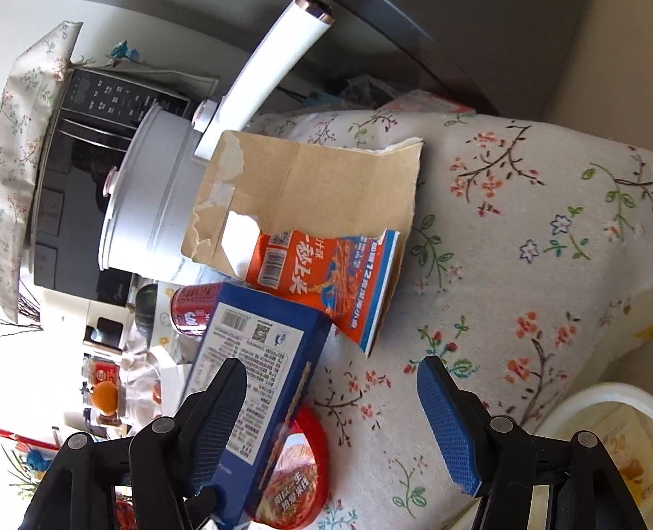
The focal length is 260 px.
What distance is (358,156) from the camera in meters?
0.211

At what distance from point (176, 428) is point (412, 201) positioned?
0.155 meters

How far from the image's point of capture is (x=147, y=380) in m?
0.627

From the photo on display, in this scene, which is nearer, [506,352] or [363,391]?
[506,352]

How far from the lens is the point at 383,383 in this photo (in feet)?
0.544

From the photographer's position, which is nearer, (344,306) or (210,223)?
(344,306)

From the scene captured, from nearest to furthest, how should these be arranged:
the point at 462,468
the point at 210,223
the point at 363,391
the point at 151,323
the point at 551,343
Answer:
the point at 462,468, the point at 551,343, the point at 363,391, the point at 210,223, the point at 151,323

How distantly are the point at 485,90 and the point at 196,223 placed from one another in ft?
1.118

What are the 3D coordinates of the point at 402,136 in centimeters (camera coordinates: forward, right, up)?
(19.9, 5.4, 9.2)

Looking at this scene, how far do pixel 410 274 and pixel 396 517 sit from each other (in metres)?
0.147

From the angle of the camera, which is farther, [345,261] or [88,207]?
[88,207]

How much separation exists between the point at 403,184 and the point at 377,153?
41mm

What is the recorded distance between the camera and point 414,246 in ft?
0.557

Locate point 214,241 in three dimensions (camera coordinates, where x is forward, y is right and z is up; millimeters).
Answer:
(259, -101, 21)

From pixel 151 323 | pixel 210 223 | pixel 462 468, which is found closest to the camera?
pixel 462 468

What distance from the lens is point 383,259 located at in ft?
0.536

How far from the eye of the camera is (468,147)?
0.150 meters

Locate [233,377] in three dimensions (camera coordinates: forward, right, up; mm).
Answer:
(95, -32, -38)

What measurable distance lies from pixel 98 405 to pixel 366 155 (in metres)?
0.720

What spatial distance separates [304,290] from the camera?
213mm

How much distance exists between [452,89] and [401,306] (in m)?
0.304

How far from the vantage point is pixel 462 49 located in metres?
0.236

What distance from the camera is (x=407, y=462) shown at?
13.5 cm
